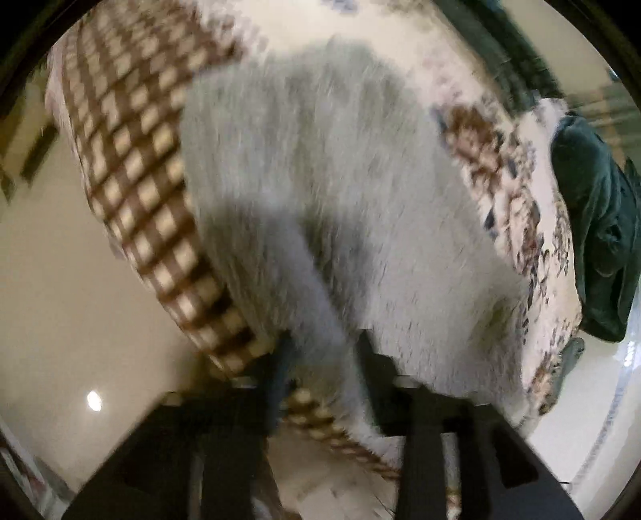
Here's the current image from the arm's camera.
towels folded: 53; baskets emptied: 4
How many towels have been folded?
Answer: 53 towels have been folded.
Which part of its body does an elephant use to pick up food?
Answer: An elephant uses its trunk to pick up food.
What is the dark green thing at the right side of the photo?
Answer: A crumpled piece of fabric
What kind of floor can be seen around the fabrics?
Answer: The floor is smooth, shiny and pale.
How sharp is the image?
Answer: Somewhat blurry
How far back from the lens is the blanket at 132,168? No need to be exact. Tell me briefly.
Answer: Approximately 14 cm.
